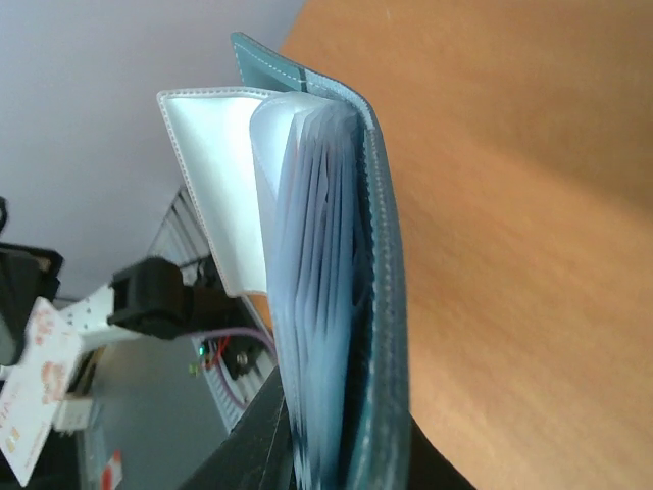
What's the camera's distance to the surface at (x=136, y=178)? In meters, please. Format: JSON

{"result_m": 0.711}

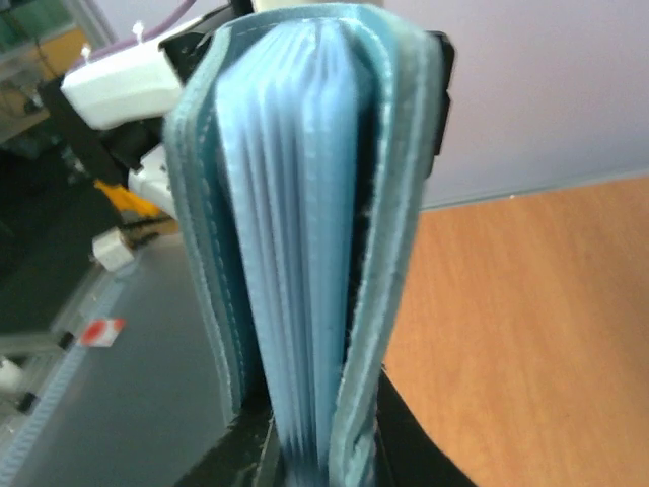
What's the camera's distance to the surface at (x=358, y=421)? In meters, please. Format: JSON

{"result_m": 0.066}

